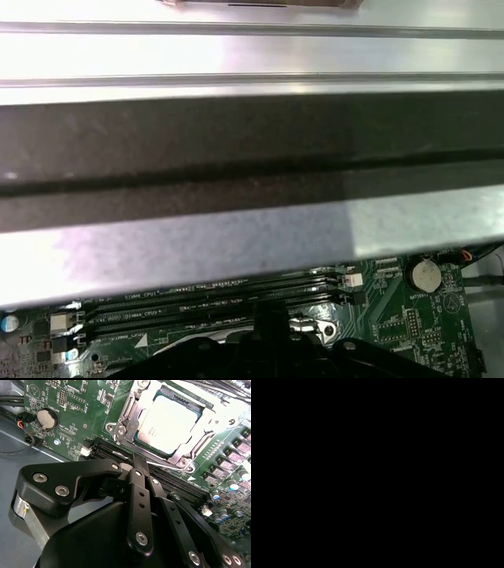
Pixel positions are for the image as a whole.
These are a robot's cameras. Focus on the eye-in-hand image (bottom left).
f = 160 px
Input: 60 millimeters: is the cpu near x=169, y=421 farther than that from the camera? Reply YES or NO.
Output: YES.
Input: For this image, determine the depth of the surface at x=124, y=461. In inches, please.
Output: ~6.8 inches.
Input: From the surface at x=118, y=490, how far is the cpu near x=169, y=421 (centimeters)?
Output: ~7.6 centimeters.
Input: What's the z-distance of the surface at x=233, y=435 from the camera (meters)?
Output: ~0.138 meters.
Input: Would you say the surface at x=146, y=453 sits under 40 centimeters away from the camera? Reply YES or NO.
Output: YES.
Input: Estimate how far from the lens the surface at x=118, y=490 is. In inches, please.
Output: ~4.6 inches.
